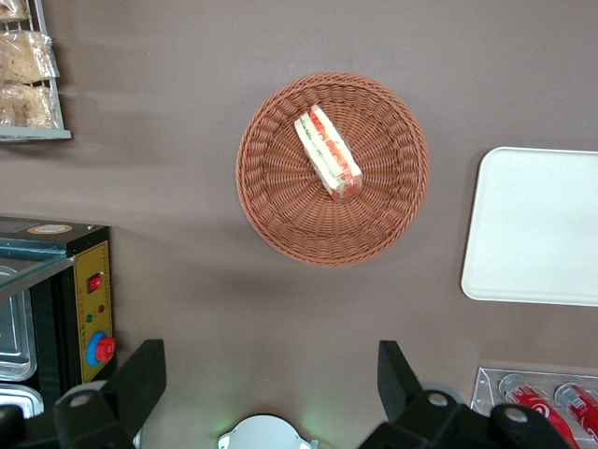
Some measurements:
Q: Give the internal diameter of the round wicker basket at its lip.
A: About 27.5 cm.
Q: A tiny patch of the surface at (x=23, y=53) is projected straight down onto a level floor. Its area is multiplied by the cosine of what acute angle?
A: About 4°.
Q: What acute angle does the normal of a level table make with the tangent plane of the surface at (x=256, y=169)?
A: About 38°.
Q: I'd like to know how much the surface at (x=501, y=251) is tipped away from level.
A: About 0°.
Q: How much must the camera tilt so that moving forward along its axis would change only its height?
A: About 13°.
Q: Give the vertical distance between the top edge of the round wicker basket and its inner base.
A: About 4.6 cm.
